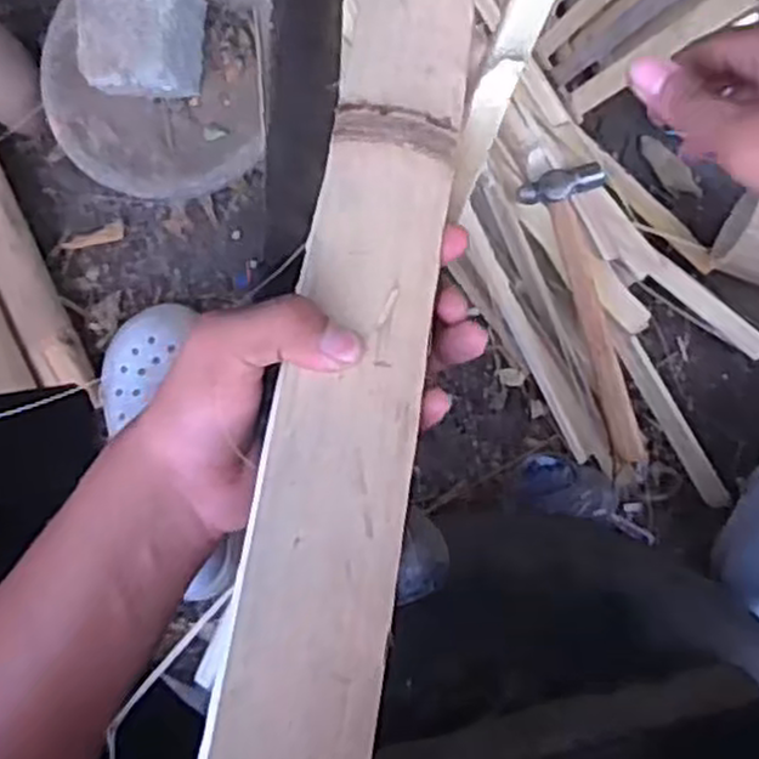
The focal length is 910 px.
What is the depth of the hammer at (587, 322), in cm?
82.7
